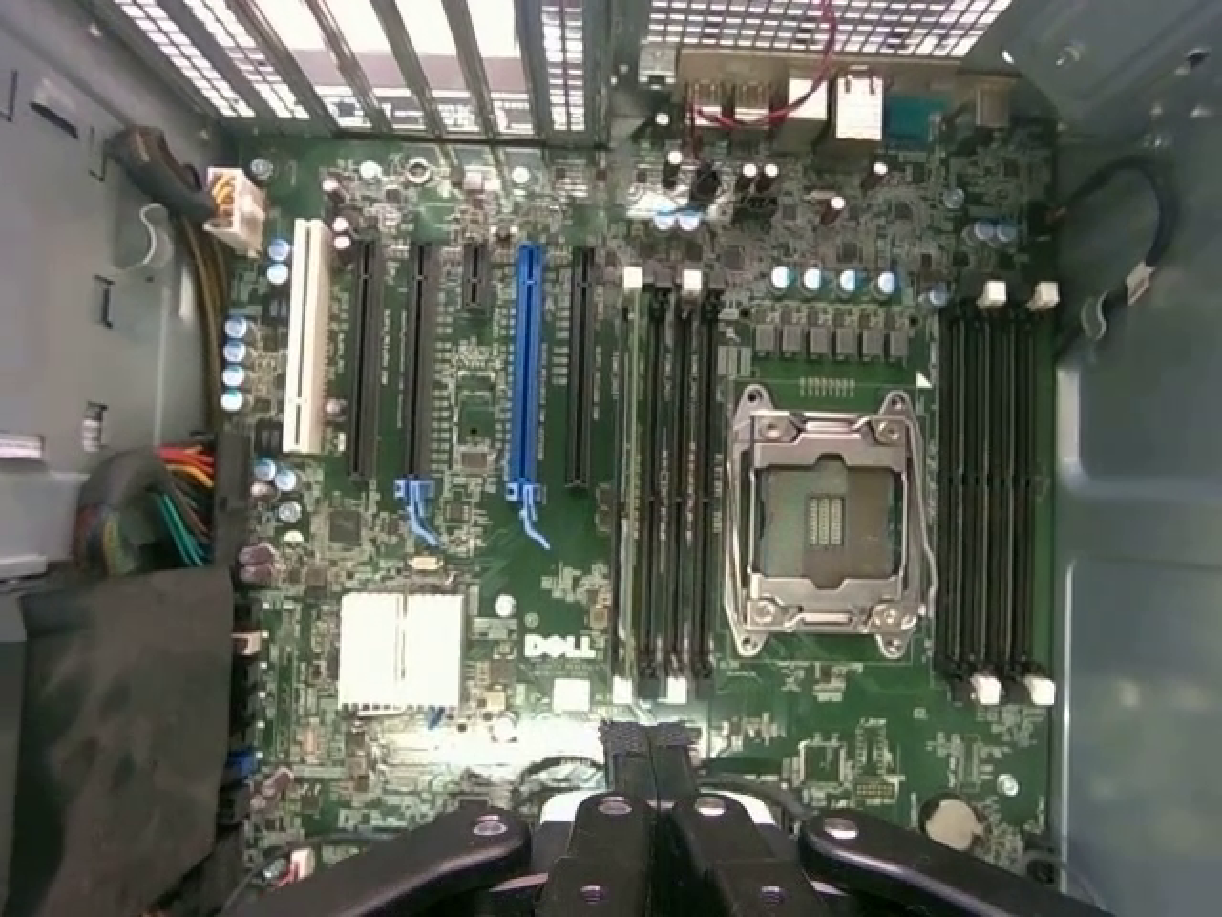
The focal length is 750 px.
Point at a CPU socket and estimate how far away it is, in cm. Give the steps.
Position in the image: (829, 553)
Endpoints: (827, 413), (827, 633)
Span in the image = 633 - 413 = 220 px
Real span ≈ 8.4 cm
Depth = focal length × real span / span in the image = 750 × 8.4 / 220 = 28.6 cm
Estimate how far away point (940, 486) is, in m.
0.291
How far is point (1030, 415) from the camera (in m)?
0.293
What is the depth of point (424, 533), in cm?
27.0
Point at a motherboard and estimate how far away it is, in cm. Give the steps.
Position in the image: (646, 430)
Endpoints: (251, 492), (1049, 492)
Span in the image = 1049 - 251 = 798 px
Real span ≈ 30.6 cm
Depth = focal length × real span / span in the image = 750 × 30.6 / 798 = 28.8 cm
